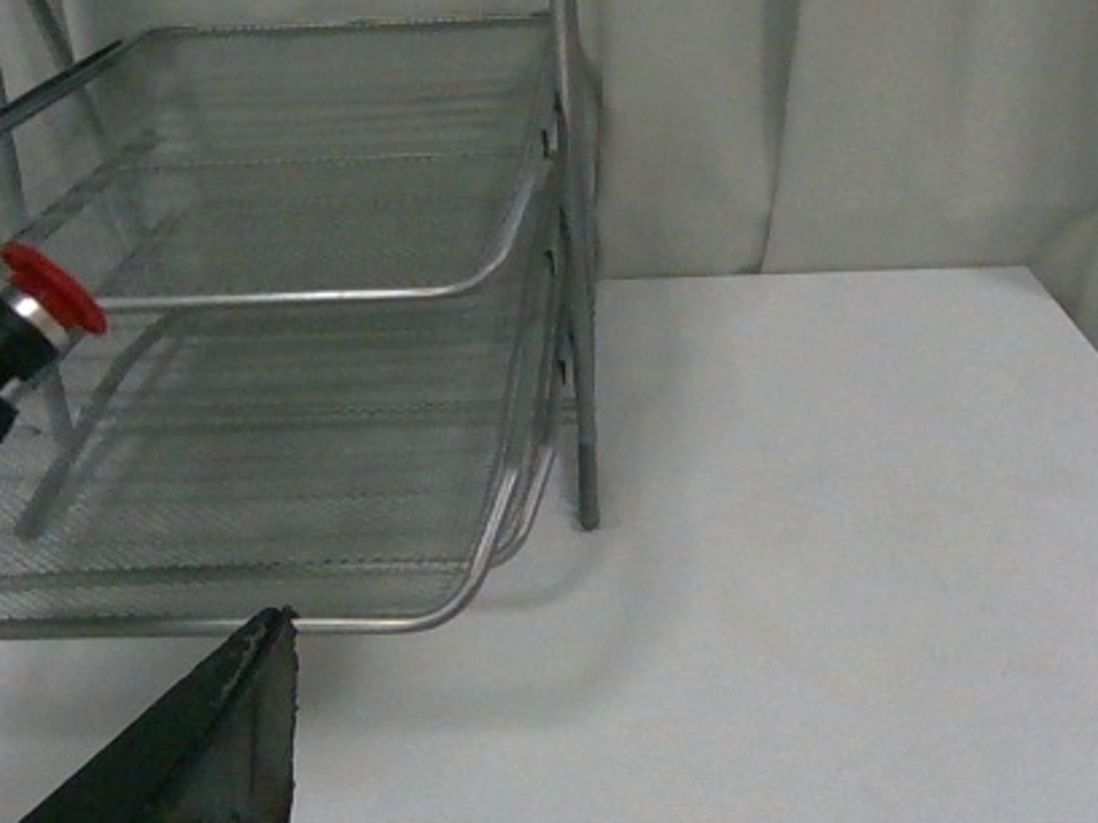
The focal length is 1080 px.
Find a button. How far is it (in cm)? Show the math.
Position in the image: (52, 291)
Opposite edges: (4, 247), (104, 333)
Size in the image = √((104 - 4)² + (333 - 247)²) = 132 px
Real size ≈ 3.7 cm
Depth = focal length · real size / size in the image = 1080 · 3.7 / 132 = 30.3 cm
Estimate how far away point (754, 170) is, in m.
0.73
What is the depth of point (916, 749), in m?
0.41
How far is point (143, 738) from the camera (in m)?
0.08
